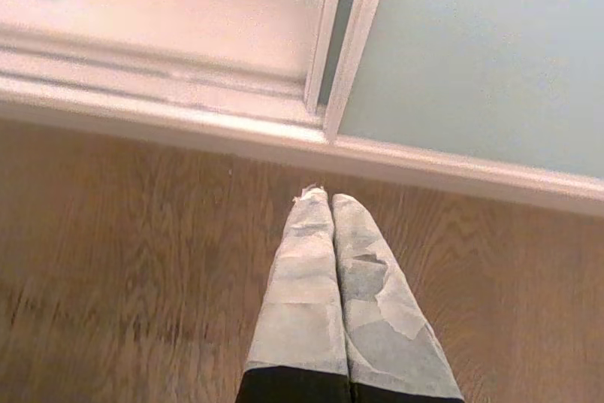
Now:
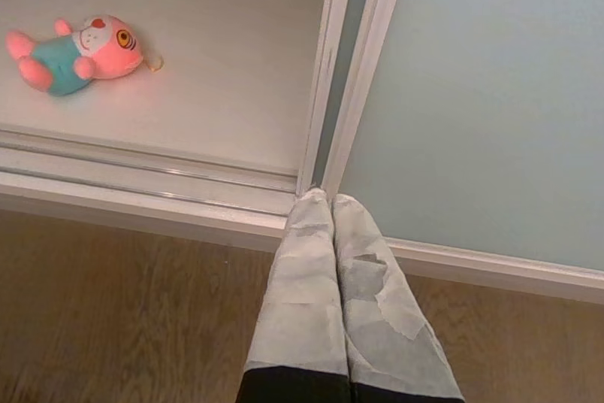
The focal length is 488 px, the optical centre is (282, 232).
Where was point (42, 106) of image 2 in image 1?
[29, 1]
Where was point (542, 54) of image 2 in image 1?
out of view
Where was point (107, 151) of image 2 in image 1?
[101, 52]
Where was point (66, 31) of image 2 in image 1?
out of view
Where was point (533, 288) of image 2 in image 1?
[549, 202]
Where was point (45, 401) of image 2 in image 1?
[51, 309]
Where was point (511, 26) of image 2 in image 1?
out of view
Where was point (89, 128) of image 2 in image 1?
[81, 26]
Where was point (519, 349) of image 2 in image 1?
[530, 264]
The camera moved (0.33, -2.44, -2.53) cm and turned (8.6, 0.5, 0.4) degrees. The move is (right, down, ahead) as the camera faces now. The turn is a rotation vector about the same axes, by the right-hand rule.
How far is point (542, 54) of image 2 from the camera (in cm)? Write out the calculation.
Same point in image 1: out of view, so can't triangulate
Estimated depth ≈ 37.7 cm
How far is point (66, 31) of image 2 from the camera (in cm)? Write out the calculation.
Same point in image 1: out of view, so can't triangulate
Estimated depth ≈ 73.4 cm
